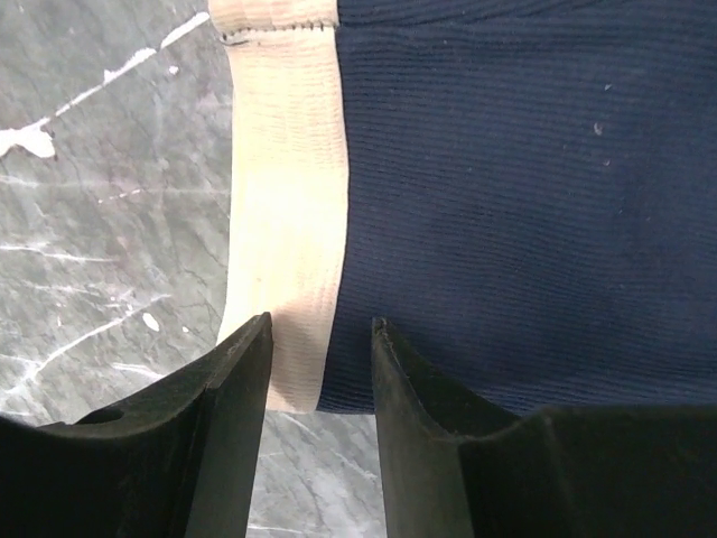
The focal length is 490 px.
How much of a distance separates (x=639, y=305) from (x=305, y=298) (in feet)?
0.32

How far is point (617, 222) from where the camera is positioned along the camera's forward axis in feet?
0.45

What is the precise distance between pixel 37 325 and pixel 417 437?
8.24 inches

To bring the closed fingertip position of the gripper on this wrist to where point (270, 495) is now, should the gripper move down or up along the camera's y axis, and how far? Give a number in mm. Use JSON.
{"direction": "down", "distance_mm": 81}

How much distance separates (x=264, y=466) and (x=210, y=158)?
13.0 cm

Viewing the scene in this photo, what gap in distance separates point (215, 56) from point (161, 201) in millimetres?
54

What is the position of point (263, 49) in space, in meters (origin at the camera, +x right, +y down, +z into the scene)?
(-0.027, -0.062, 0.137)

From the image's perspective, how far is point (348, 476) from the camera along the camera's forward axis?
0.650 ft

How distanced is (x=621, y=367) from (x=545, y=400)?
0.97 inches

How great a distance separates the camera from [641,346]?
14.7 cm

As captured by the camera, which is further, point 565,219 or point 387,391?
point 565,219

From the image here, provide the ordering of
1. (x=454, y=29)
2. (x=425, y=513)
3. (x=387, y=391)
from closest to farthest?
(x=425, y=513), (x=387, y=391), (x=454, y=29)

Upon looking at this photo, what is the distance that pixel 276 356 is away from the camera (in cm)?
15.4

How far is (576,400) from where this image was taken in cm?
15.5

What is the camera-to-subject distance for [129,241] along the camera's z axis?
0.595 ft

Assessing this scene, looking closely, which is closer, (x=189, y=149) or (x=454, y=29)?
(x=454, y=29)

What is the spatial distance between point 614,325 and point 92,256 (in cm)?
18.6

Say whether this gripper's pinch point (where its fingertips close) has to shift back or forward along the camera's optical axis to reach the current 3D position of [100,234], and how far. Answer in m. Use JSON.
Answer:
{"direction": "forward", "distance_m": 0.034}

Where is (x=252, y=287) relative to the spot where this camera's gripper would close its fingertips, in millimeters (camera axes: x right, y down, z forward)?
(-21, -12, 5)

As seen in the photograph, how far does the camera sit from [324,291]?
151 mm

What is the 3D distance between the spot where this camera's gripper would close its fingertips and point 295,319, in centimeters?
0.9

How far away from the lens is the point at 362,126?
0.455ft

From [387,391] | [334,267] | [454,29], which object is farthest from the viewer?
[334,267]

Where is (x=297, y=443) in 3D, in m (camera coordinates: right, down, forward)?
(-0.025, 0.071, 0.198)

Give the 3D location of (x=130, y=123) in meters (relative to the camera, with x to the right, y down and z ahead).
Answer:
(-0.080, -0.050, 0.165)

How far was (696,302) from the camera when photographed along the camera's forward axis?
5.55 inches

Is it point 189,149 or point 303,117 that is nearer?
point 303,117
